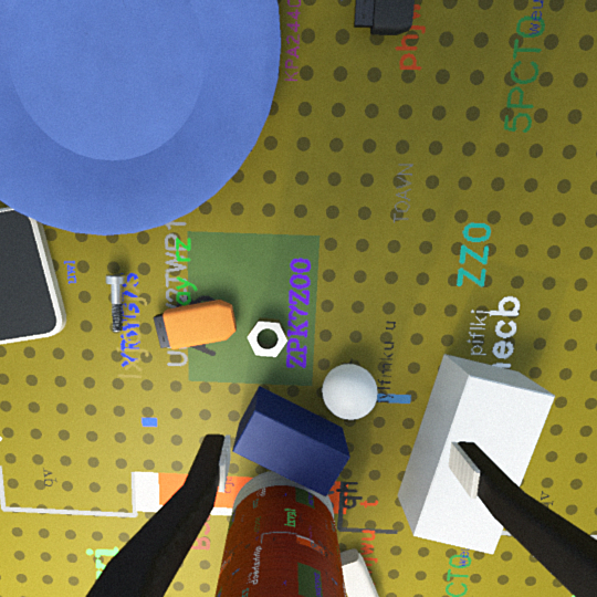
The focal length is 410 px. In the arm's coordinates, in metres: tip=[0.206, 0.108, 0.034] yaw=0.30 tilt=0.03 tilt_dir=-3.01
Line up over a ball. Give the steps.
Ball: pixel (349, 391)
Going straight down, the gripper lands at: (322, 372)
Error right in the image ≈ 0.012 m
Error up in the image ≈ 0.001 m
Image right, in the arm's axes = (cos(yaw), sin(yaw)) = (cos(0.30), sin(0.30)) = (0.955, 0.296)
Image up, in the arm's axes = (-sin(yaw), cos(yaw)) = (-0.296, 0.955)
Move = error right · image right + error up · image up = 0.012 · (0.955, 0.296) + 0.001 · (-0.296, 0.955) = (0.011, 0.005) m
New position = tip + move = (0.206, 0.108) + (0.011, 0.005) = (0.217, 0.113) m
Distance to move = √(0.011² + 0.005²) = 0.012 m
Already lined up (within 0.02 m)? 0.012 < 0.02, so yes
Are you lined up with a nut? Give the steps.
Nut: pixel (264, 347)
Going straight down, the gripper lands at: (322, 372)
Error right in the image ≈ -0.034 m
Error up in the image ≈ 0.016 m
Image right, in the arm's axes = (cos(yaw), sin(yaw)) = (cos(0.30), sin(0.30)) = (0.955, 0.296)
Image up, in the arm's axes = (-sin(yaw), cos(yaw)) = (-0.296, 0.955)
Move = error right · image right + error up · image up = -0.034 · (0.955, 0.296) + 0.016 · (-0.296, 0.955) = (-0.037, 0.005) m
New position = tip + move = (0.206, 0.108) + (-0.037, 0.005) = (0.169, 0.113) m
Distance to move = √((-0.037)² + 0.005²) = 0.037 m
Lined up (within 0.02 m)? 0.037 ≥ 0.02, so no
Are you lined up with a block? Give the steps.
Block: pixel (292, 441)
Going straight down, the gripper lands at: (322, 372)
Error right in the image ≈ -0.017 m
Error up in the image ≈ -0.026 m
Image right, in the arm's axes = (cos(yaw), sin(yaw)) = (cos(0.30), sin(0.30)) = (0.955, 0.296)
Image up, in the arm's axes = (-sin(yaw), cos(yaw)) = (-0.296, 0.955)
Move = error right · image right + error up · image up = -0.017 · (0.955, 0.296) + (-0.026) · (-0.296, 0.955) = (-0.009, -0.030) m
New position = tip + move = (0.206, 0.108) + (-0.009, -0.030) = (0.197, 0.078) m
Distance to move = √((-0.009)² + (-0.030)²) = 0.031 m
Lined up (within 0.02 m)? 0.031 ≥ 0.02, so no
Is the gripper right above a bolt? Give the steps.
Bolt: pixel (116, 299)
Going straight down, the gripper lands at: (322, 372)
Error right in the image ≈ -0.117 m
Error up in the image ≈ 0.041 m
Image right, in the arm's axes = (cos(yaw), sin(yaw)) = (cos(0.30), sin(0.30)) = (0.955, 0.296)
Image up, in the arm's axes = (-sin(yaw), cos(yaw)) = (-0.296, 0.955)
Move = error right · image right + error up · image up = -0.117 · (0.955, 0.296) + 0.041 · (-0.296, 0.955) = (-0.124, 0.005) m
New position = tip + move = (0.206, 0.108) + (-0.124, 0.005) = (0.082, 0.113) m
Distance to move = √((-0.124)² + 0.005²) = 0.124 m
Lined up (within 0.02 m)? 0.124 ≥ 0.02, so no
